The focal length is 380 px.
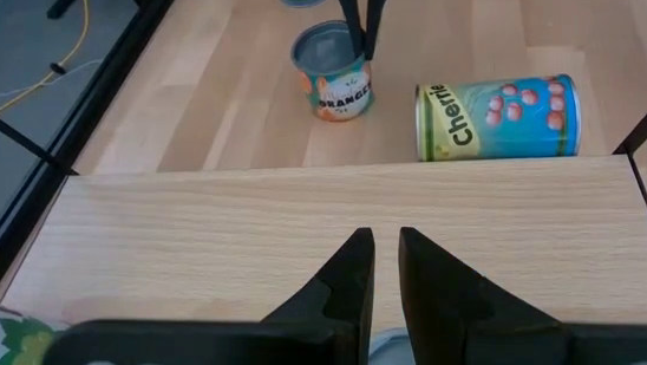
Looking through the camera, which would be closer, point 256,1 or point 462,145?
point 462,145

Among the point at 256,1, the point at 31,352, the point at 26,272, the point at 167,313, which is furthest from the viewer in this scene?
the point at 256,1

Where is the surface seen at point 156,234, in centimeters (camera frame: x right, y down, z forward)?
(-11.3, 3.5, 26.8)

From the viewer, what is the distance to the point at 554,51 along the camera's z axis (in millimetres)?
328

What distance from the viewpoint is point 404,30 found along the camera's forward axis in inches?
15.30

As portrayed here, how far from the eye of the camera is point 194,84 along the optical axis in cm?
41.6

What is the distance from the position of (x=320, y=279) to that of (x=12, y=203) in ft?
1.295

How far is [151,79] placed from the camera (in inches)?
17.25

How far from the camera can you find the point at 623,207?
20.2 centimetres

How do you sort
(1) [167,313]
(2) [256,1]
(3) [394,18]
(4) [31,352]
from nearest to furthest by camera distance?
(4) [31,352]
(1) [167,313]
(3) [394,18]
(2) [256,1]

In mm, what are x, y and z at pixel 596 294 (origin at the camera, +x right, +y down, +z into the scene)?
(138, 57, 184)

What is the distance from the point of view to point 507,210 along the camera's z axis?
0.218m

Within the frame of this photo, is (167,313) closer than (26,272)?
Yes

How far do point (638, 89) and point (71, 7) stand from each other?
298.9 centimetres

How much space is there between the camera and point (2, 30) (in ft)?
8.081

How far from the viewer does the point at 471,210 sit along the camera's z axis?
0.223 m

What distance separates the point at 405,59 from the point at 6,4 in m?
3.342

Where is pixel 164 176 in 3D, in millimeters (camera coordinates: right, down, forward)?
(-119, -5, 295)

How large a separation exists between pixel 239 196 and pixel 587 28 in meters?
0.345

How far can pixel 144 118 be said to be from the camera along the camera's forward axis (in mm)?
405

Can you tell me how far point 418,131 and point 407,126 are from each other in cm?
7.8

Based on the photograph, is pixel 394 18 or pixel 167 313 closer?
pixel 167 313

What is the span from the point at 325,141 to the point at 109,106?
258 millimetres
